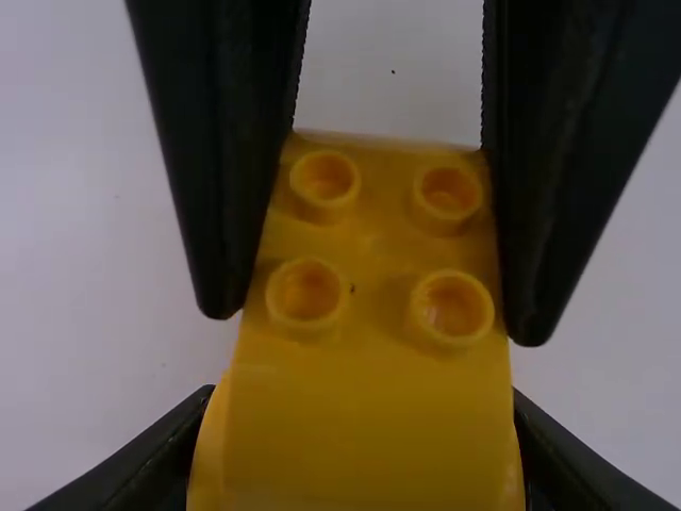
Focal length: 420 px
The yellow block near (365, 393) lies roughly 1.9 inches from the fingertips.
